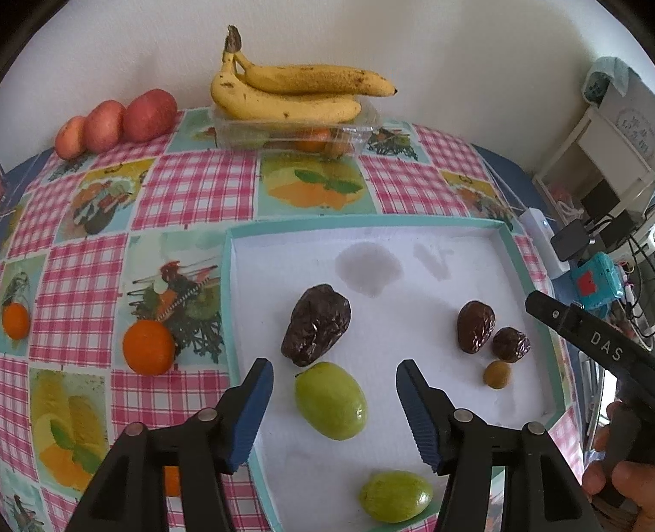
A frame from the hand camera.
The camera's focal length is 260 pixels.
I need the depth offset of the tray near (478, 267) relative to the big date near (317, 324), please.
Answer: 3.6 inches.
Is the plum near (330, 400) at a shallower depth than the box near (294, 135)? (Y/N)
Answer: Y.
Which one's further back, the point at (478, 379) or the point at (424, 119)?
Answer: The point at (424, 119).
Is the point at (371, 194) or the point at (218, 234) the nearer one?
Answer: The point at (218, 234).
